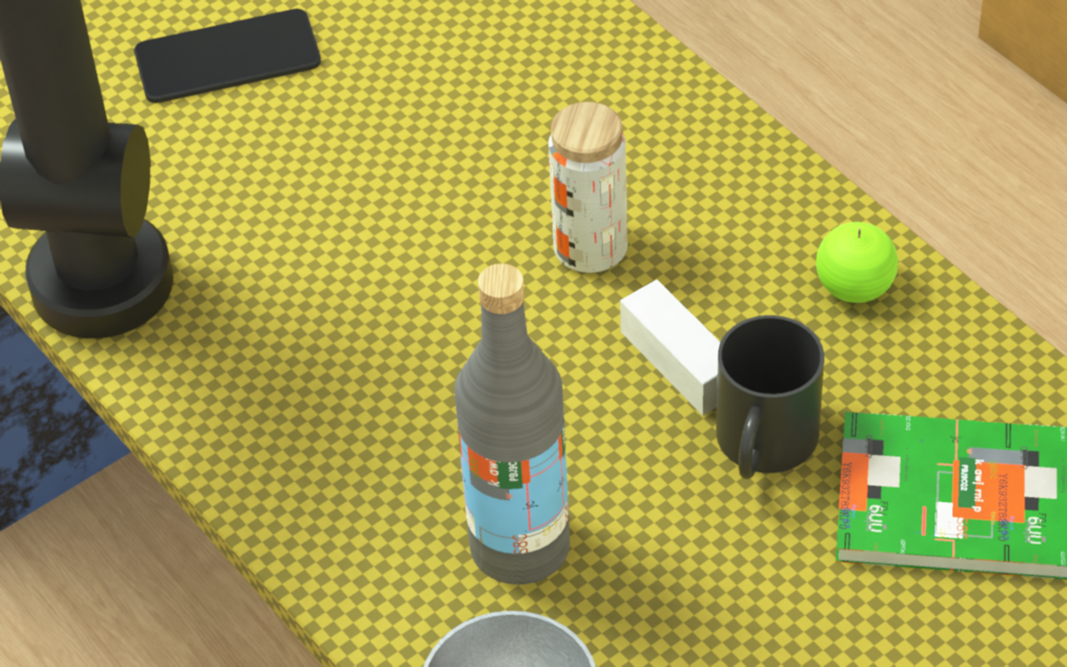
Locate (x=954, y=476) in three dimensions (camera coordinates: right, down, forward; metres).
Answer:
(0.318, 0.108, 2.049)

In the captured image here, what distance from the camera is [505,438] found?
188.6 centimetres

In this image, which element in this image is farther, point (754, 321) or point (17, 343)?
point (17, 343)

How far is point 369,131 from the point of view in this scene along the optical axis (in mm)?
2331

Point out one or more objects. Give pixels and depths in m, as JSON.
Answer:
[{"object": "mug", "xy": [763, 418], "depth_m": 2.028}, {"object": "bottle", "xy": [512, 442], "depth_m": 1.889}]

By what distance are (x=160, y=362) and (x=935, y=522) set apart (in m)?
0.63

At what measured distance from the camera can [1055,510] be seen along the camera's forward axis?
202.5cm

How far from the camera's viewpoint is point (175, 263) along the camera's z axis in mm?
2242

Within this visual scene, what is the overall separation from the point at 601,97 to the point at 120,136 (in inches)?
18.01

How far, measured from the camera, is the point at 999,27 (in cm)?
356.6

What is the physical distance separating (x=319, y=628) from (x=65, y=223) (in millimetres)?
380

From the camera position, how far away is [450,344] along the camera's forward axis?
2.17 meters

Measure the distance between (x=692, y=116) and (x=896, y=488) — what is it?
0.44m

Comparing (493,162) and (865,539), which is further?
(493,162)

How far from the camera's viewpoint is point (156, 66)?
7.811 feet

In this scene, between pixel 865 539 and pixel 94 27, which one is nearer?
pixel 865 539

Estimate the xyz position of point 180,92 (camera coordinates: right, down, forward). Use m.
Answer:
(-0.307, -0.209, 2.360)

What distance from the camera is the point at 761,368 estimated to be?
2103 millimetres
